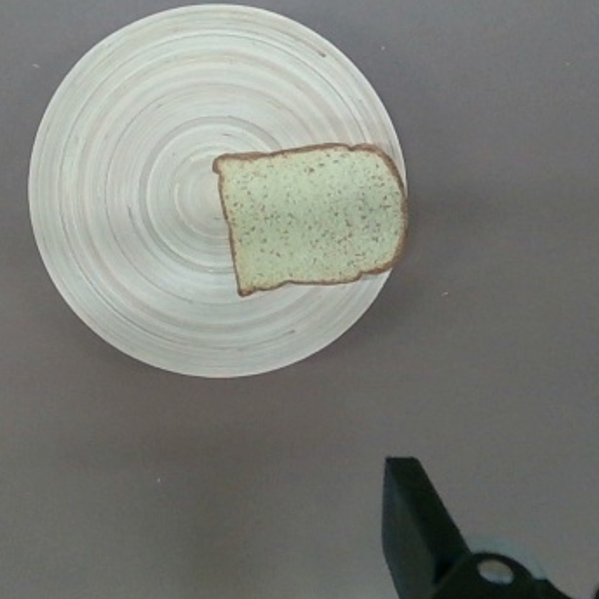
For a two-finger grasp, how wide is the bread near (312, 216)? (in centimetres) ~14.0 centimetres
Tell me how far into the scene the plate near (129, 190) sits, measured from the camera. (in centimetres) ~55.7 centimetres
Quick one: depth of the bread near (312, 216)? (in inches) ~20.6 inches
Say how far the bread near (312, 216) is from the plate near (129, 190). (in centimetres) ~15.2 centimetres
